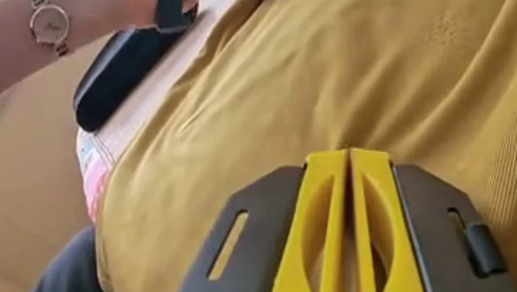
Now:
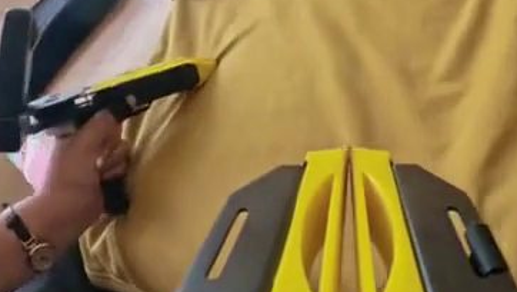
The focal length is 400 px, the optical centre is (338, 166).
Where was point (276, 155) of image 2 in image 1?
[249, 173]
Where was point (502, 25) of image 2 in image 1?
out of view
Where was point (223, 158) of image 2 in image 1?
[208, 174]
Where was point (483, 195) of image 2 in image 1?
hidden
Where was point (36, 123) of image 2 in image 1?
moved
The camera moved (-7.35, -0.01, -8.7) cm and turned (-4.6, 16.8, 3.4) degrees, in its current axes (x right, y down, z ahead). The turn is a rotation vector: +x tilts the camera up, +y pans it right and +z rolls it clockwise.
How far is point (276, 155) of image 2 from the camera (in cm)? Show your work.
Same point in image 1: (249, 173)
Lens distortion: small
Without the rotation = (249, 173) rotated by (4.6, -16.8, -3.4) degrees = (113, 149)
Shift in x = 113 - 276 = -163 px
Pixels from centre = 113 - 338 = -225 px
Depth = (focal length · move right - pixels from centre · move ahead) / shift = (400 · (-7.35) - (-225) · (-8.7)) / (-163) = (-2940 - 1957.5) / (-163) = -4897.5 / (-163) = 30.0 cm
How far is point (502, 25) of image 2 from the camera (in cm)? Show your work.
Same point in image 1: out of view, so can't triangulate
Depth by eye ≈ 27.9 cm
